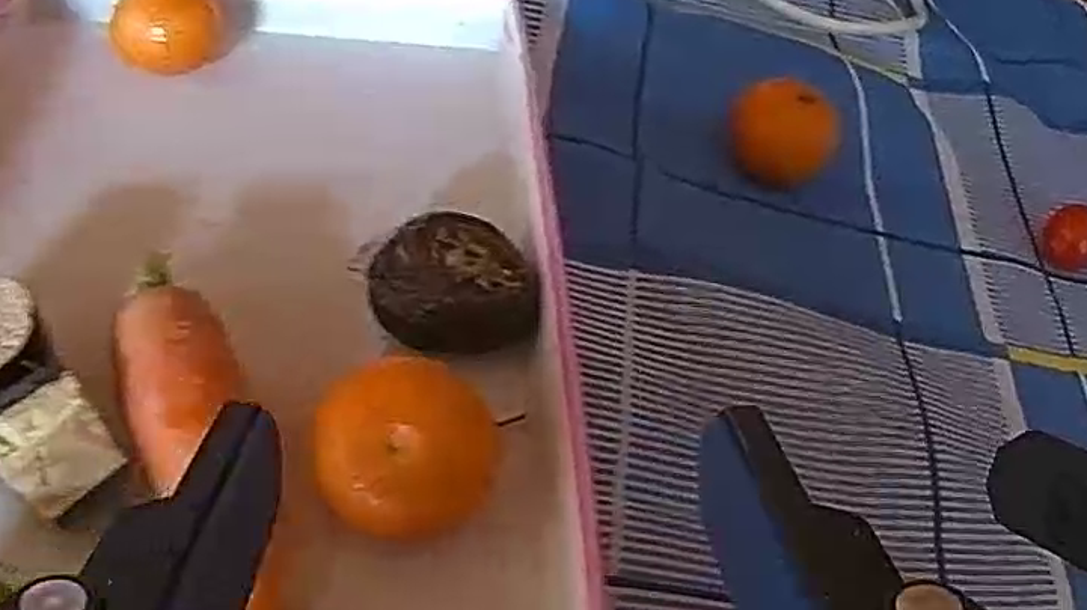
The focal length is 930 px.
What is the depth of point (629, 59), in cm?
35.3
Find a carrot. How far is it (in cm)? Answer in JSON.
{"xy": [175, 380], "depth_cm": 18.9}
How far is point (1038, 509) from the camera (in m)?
0.14
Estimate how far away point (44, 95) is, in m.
0.29
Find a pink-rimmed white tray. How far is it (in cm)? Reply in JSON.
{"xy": [549, 335], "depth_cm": 22.4}
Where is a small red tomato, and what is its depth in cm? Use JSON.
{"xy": [1072, 237], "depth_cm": 30.9}
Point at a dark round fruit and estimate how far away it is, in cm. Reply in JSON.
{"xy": [454, 282], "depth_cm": 22.8}
